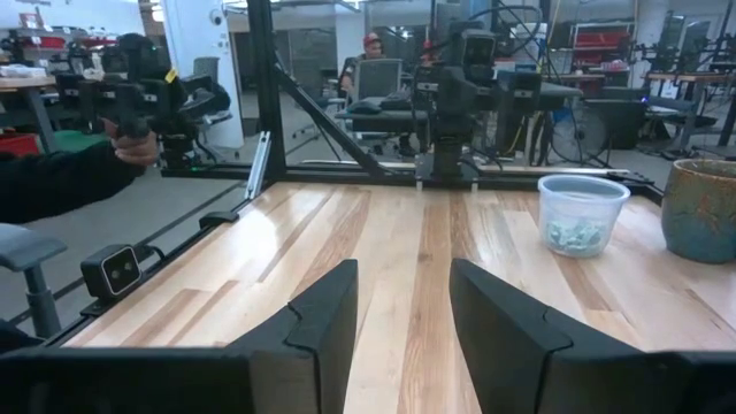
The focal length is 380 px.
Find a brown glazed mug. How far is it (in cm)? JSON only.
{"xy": [698, 202], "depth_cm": 44.0}
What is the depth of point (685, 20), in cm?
335.7
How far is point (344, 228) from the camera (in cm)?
58.7
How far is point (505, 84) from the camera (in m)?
0.54
